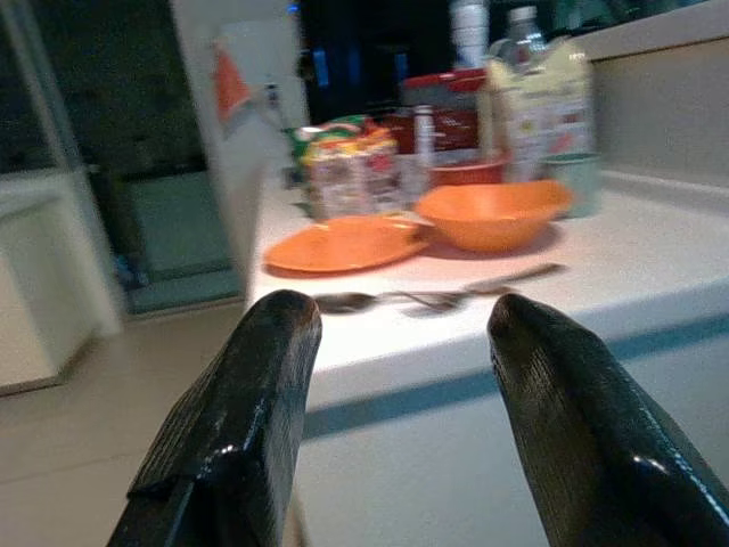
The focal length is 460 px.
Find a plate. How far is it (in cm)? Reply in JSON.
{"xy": [314, 250], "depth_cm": 64.1}
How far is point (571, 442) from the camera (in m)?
0.066
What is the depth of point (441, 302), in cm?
43.2
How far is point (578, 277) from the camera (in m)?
0.453
